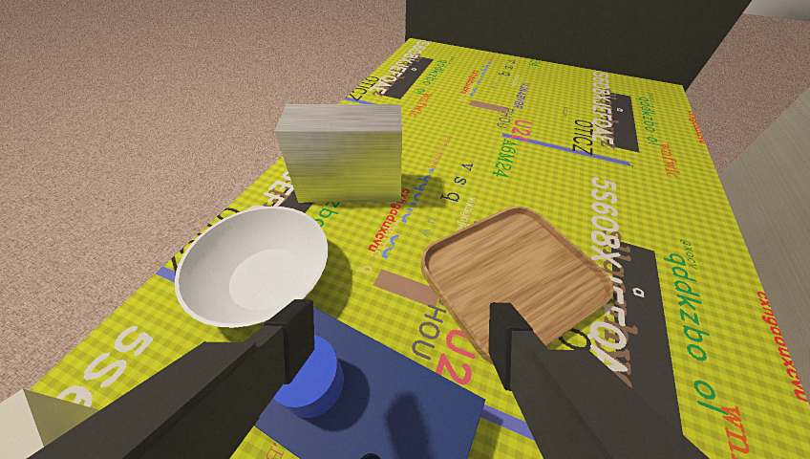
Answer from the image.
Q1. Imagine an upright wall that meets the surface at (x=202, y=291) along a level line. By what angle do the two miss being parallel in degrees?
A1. 39

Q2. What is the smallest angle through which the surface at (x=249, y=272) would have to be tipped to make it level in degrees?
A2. 0

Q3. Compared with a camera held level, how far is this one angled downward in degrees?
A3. 50

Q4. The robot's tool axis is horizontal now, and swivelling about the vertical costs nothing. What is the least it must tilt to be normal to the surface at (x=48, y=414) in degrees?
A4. 0

